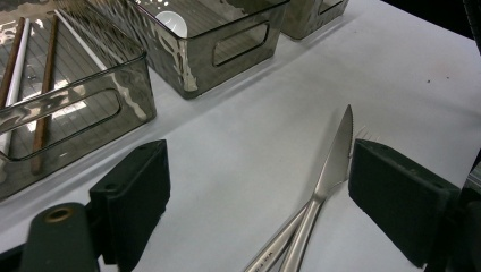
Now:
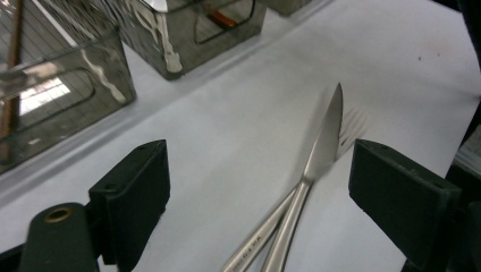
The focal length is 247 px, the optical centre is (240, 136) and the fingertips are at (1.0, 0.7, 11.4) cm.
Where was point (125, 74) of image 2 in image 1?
[148, 94]
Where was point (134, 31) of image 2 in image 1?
[157, 54]
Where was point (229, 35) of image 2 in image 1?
[244, 58]
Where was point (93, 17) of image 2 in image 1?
[122, 42]
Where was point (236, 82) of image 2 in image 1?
[250, 101]
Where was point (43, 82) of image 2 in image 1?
[75, 102]
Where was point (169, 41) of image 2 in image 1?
[188, 63]
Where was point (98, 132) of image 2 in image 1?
[120, 146]
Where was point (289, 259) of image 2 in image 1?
out of view
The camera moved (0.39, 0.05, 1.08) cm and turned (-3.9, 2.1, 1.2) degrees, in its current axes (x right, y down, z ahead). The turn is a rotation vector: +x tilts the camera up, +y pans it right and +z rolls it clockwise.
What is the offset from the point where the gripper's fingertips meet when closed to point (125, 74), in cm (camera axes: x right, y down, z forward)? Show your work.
In image 1: (148, 94)
Lens distortion: small
With the camera's turn undone = (148, 94) rotated by (3.9, -2.1, -1.2) degrees = (135, 78)
Parallax in x = 135 − 125 = 10 px
Pixels from centre = 135 − 240 = -105 px
Depth = (focal length × move right − pixels from centre × move ahead) / parallax = (247 × 0.39 − (-105) × 1.08) / 10 = (96.33 − (-113.4)) / 10 = 209.73 / 10 = 21.0 cm
Right of the camera = (x − centre x) × depth / focal length = (125 − 240) × 21.0 / 247 = -9.8 cm
Down from the camera = (y − centre y) × depth / focal length = (74 − 136) × 21.0 / 247 = -5.3 cm
From the fingertips = (right, down, depth) − fingertips = (-9.8, -5.3, 21.0) − (1.0, 0.7, 11.4) = (-10.8, -6.0, 9.6) cm
Would the fingertips close on that exact spot? no
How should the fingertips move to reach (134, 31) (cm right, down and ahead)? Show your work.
In image 1: (157, 54)
Lens distortion: small
With the camera's turn undone = (157, 54) rotated by (3.9, -2.1, -1.2) degrees = (143, 36)
Parallax in x = 143 − 134 = 9 px, too small to triangulate
Depth ≈ 24.3 cm
Right of the camera ≈ -10.5 cm
Down from the camera ≈ -10.5 cm
From the fingertips = (right, down, depth) − fingertips = (-10.5, -10.5, 24.3) − (1.0, 0.7, 11.4) = (-11.5, -11.2, 12.9) cm
Would the fingertips close on that exact spot? no
